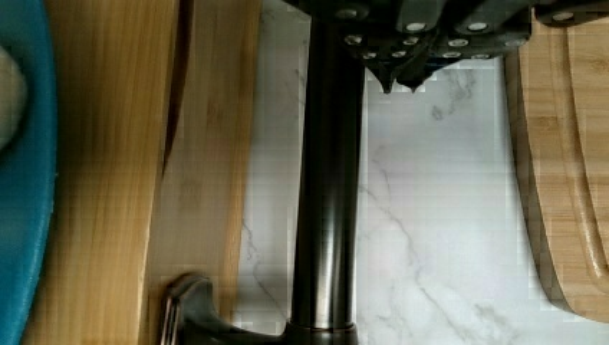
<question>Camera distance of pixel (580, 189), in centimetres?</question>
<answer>21.5 cm</answer>
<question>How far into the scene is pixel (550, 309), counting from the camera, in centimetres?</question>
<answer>22.6 cm</answer>
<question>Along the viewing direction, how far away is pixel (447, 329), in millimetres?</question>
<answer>228 mm</answer>
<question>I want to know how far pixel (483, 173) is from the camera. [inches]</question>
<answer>9.3 in</answer>
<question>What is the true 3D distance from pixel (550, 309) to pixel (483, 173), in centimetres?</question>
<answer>7.7 cm</answer>
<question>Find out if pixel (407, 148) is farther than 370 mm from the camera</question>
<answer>nope</answer>
